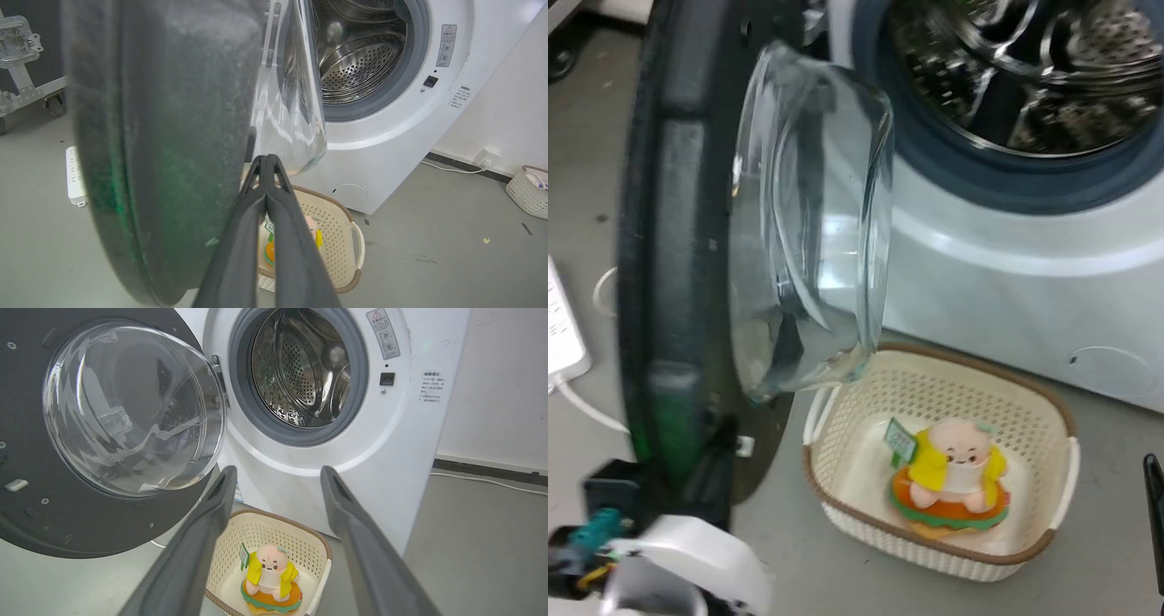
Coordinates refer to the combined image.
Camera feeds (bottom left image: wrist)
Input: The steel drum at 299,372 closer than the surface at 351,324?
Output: No.
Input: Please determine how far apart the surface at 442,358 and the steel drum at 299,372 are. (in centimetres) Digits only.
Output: 58.2
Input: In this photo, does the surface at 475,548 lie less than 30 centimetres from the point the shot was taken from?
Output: No.
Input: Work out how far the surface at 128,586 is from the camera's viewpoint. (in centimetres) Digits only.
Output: 60.7
